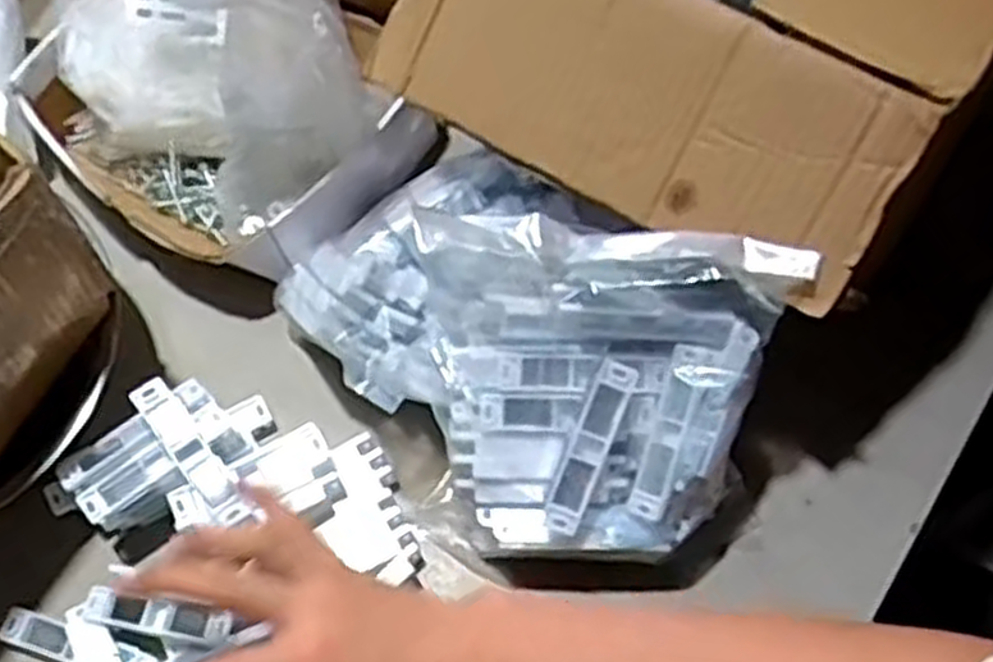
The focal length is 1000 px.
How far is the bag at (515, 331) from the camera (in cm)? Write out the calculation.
Edges: (279, 288), (738, 431)
Real size: about 26.9 cm
Apparent size = sqrt((738 - 279)^2 + (431 - 288)^2) = 481 px
Depth = focal length * real size / apparent size = 1000 * 26.9 / 481 = 55.9 cm
